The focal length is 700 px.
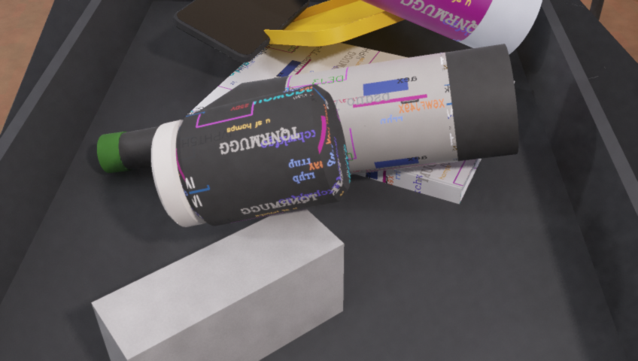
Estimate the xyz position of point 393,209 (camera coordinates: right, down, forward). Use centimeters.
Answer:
(5.4, 2.1, 50.9)

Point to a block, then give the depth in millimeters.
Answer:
(230, 295), 371 millimeters

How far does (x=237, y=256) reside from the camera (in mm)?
393

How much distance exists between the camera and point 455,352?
41.2 cm

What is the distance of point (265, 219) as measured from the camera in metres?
0.416

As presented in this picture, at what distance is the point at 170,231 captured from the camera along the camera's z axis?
49.4 centimetres

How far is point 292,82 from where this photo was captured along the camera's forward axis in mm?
486

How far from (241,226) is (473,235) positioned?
162mm

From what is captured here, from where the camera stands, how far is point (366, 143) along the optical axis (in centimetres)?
46.8

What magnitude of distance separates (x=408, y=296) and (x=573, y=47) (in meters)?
0.377

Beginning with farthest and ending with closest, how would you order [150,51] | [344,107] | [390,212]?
[150,51] > [390,212] > [344,107]

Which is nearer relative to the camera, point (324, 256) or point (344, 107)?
point (324, 256)

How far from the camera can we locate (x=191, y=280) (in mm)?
380

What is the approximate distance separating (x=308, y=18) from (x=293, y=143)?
35.3 cm

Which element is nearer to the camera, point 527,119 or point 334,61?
point 527,119

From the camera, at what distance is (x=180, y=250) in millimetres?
479

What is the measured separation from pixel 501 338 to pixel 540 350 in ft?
0.076

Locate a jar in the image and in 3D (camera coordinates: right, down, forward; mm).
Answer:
(252, 159), at (-36, -12, 380)

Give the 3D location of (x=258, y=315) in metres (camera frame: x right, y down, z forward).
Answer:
(-0.033, 0.074, 0.386)
